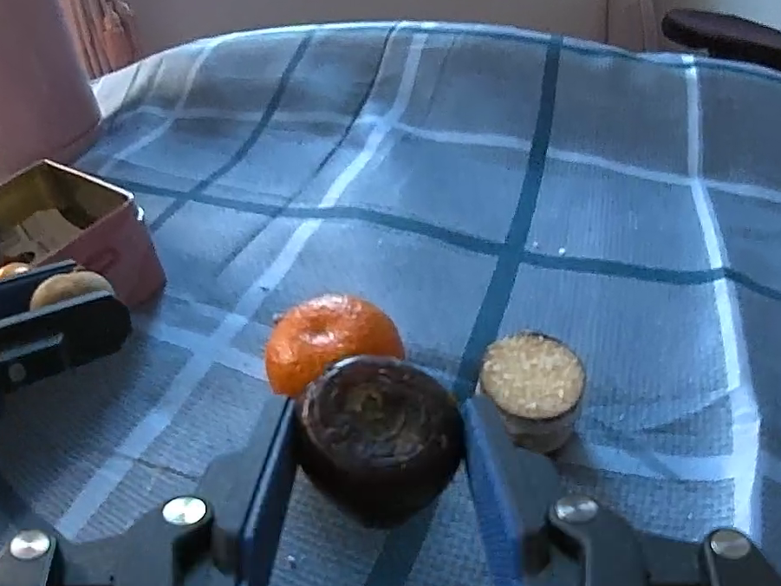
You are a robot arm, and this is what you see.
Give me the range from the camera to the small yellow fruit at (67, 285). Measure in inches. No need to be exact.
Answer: Estimated at 5 inches.
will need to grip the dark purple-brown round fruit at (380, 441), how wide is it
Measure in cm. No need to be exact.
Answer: Around 4 centimeters, I'd say.
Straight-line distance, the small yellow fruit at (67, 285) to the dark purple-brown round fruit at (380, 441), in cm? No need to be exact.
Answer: I'd say 10 centimeters.
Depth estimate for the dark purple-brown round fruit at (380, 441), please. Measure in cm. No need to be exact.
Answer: The dark purple-brown round fruit at (380, 441) sits about 11 centimeters away.
